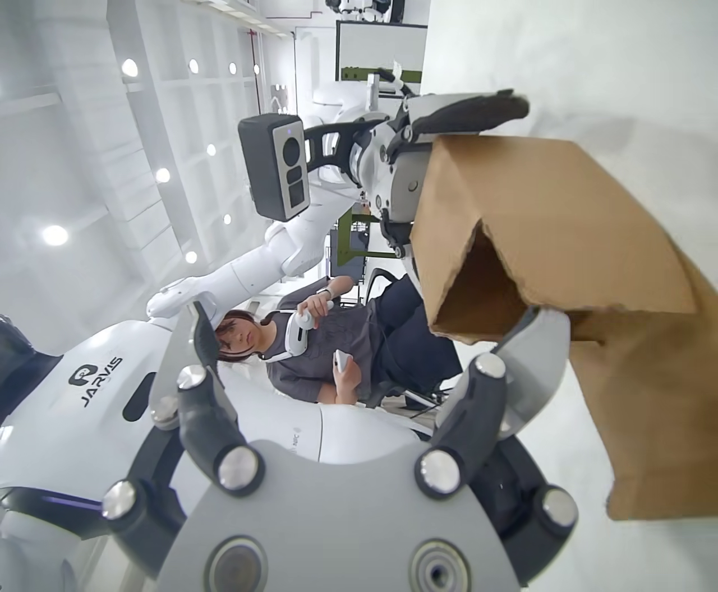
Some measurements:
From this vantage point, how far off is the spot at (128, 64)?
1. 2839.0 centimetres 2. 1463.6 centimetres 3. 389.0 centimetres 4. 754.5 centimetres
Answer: 3
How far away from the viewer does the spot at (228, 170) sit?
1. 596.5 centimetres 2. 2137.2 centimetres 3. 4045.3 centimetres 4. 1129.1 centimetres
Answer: 1
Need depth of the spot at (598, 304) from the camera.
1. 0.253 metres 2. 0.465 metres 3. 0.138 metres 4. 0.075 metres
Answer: 4
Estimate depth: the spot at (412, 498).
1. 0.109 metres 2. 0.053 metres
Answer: 2
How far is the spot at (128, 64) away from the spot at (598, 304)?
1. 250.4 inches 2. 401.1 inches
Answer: 1
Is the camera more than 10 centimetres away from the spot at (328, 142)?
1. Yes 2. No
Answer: 1
